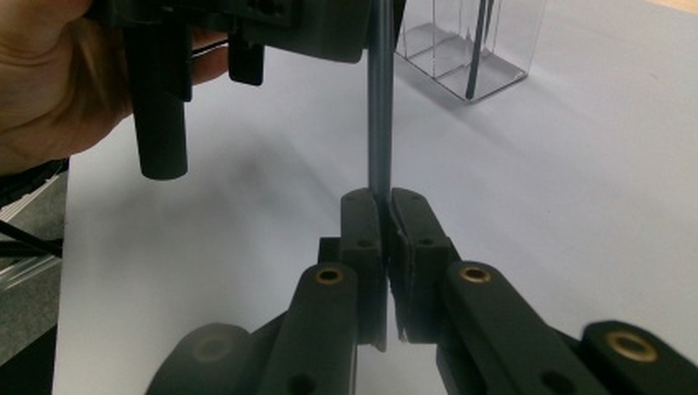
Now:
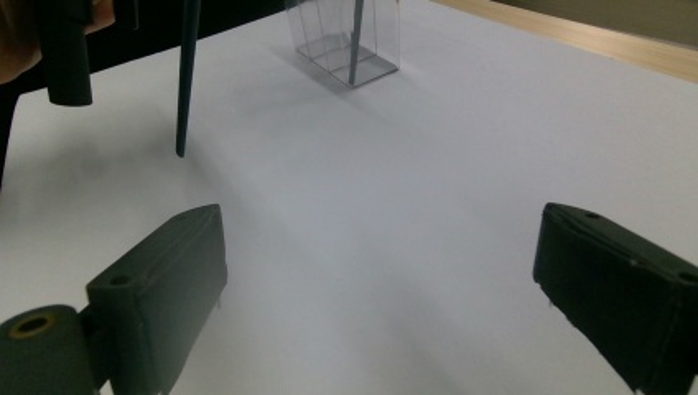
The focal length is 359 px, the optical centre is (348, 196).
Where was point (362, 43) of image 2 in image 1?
[484, 45]
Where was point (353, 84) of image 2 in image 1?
[470, 99]
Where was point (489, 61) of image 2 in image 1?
[657, 64]
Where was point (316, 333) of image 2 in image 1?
out of view
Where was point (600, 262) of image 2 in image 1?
on the gripper
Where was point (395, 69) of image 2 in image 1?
[524, 76]
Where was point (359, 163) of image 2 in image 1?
[501, 220]
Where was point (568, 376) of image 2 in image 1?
out of view
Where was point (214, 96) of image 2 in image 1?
[294, 108]
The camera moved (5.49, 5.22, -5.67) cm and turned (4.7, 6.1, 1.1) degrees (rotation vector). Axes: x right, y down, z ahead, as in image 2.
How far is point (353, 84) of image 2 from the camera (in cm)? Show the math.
In image 1: (470, 99)
Lens distortion: small
Corrected for the turn = (470, 99) rotated by (-4.7, -6.1, -1.1) degrees = (425, 130)
Disparity in x = 425 - 353 = 72 px
Pixels from centre = 425 - 348 = 77 px
Depth = (focal length × move right - pixels from centre × move ahead) / disparity = (359 × 5.49 - 77 × (-5.67)) / 72 = (1970.91 - (-436.59)) / 72 = 2407.5 / 72 = 33.4 cm
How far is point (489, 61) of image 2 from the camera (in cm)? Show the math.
In image 1: (657, 64)
Lens distortion: small
Corrected for the turn = (657, 64) rotated by (-4.7, -6.1, -1.1) degrees = (587, 100)
Disparity in x = 587 - 489 = 98 px
Pixels from centre = 587 - 348 = 239 px
Depth = (focal length × move right - pixels from centre × move ahead) / disparity = (359 × 5.49 - 239 × (-5.67)) / 98 = (1970.91 - (-1355.13)) / 98 = 3326.04 / 98 = 33.9 cm
